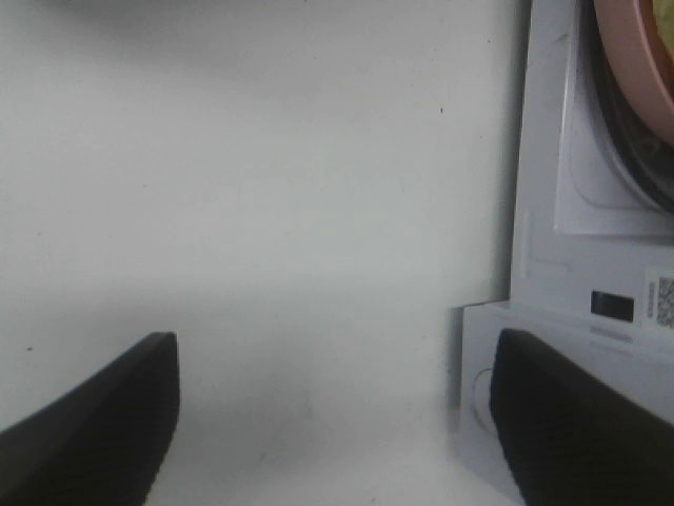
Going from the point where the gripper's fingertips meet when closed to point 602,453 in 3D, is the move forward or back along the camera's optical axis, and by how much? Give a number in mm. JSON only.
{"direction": "back", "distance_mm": 42}

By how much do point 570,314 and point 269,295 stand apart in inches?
5.73

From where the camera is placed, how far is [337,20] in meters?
0.272

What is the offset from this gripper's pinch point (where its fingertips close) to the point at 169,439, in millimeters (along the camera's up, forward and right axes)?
(-11, -11, -35)

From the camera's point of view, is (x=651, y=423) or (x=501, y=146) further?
(x=501, y=146)

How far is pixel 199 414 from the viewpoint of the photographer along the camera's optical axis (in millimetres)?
254

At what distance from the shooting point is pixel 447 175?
1.022 ft

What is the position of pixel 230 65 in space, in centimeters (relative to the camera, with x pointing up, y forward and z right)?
(7.8, 24.9, -5.0)

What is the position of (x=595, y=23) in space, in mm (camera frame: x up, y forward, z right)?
(114, 290, 141)

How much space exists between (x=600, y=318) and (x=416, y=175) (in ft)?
0.397

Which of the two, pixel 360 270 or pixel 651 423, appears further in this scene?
pixel 360 270

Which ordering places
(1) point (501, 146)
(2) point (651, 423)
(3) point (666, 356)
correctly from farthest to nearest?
(1) point (501, 146) > (3) point (666, 356) > (2) point (651, 423)

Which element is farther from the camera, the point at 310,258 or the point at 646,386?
the point at 310,258

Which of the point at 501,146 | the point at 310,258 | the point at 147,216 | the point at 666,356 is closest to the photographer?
the point at 666,356

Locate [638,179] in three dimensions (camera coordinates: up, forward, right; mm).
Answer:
(31, 315, 179)

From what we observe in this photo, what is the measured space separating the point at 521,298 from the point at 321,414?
0.407 feet

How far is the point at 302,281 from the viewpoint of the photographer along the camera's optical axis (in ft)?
0.898

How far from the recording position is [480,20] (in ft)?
1.029

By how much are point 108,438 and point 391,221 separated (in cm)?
22.5

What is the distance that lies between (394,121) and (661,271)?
0.149 meters

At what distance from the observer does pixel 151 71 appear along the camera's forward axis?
9.18 inches

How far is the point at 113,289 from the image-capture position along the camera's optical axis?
0.232 m

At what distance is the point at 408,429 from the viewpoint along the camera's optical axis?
311 mm

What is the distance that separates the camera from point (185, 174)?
24.3 centimetres

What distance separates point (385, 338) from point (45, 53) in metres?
0.215

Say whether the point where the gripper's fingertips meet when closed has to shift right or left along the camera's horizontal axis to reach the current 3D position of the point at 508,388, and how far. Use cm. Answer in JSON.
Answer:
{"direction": "right", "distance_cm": 3.6}

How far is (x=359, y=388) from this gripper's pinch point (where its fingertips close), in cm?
18.3
